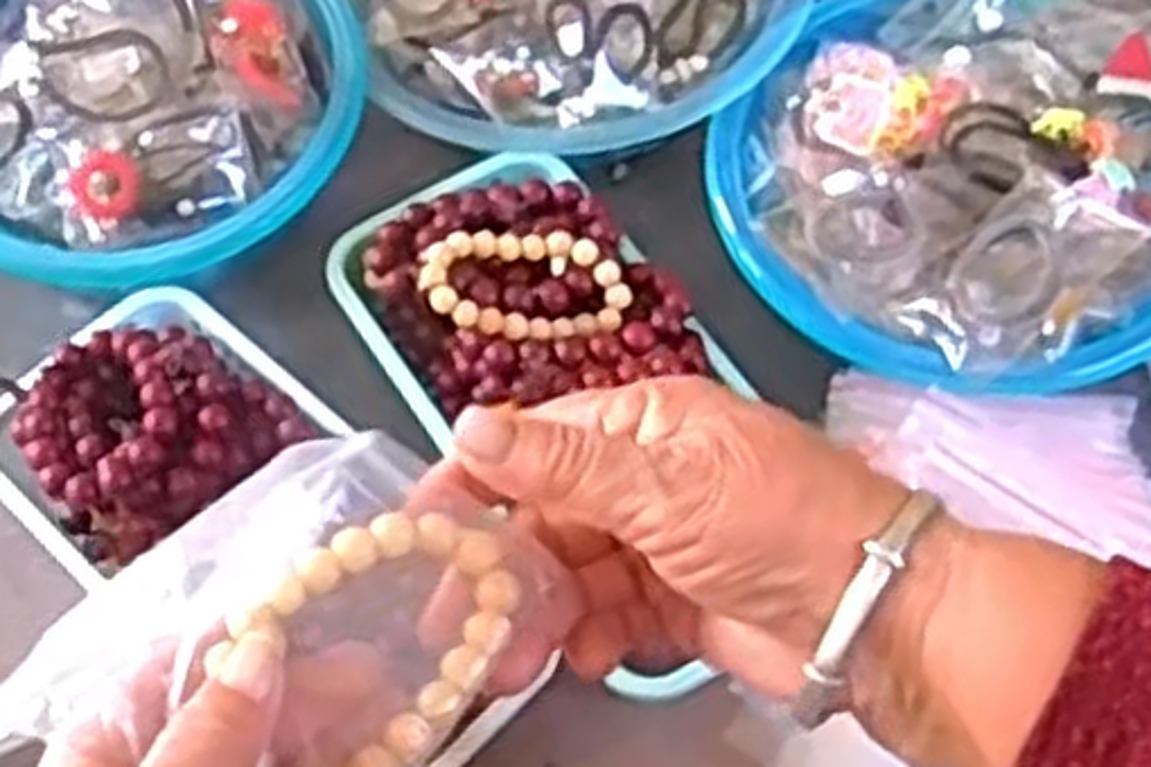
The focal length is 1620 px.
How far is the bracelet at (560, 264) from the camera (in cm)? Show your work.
Edges: (416, 288), (630, 288)
Physical span ~ 9.3 cm
Span in the image = 630 - 416 = 214 px
Distance = focal length * physical span / span in the image = 1620 * 9.3 / 214 = 70.4 cm
